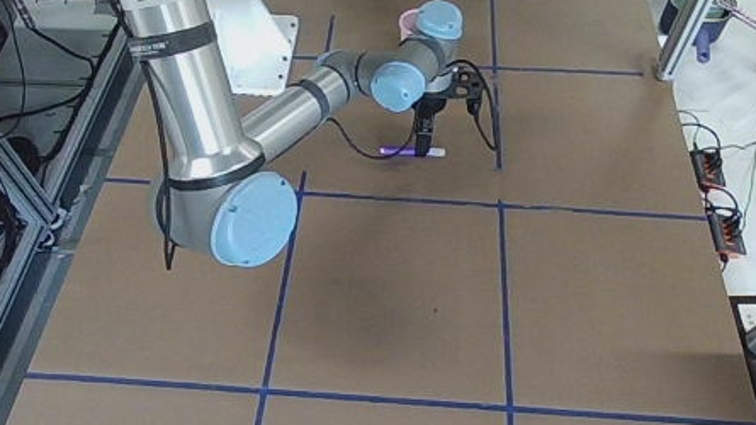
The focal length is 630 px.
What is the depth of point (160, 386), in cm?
103.1
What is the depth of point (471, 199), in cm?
125.0
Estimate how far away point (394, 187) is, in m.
1.27
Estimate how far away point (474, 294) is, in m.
1.13
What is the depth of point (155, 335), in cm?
108.3
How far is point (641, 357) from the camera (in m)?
1.06
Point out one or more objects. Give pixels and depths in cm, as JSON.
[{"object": "dark blue pot with lid", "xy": [714, 29], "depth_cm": 164.8}]
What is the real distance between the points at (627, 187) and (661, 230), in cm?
11.1
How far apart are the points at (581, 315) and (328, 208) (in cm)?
51.1
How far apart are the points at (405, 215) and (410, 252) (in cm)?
8.5
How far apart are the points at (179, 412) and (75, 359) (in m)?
0.21
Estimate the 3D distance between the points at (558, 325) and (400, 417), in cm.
31.9
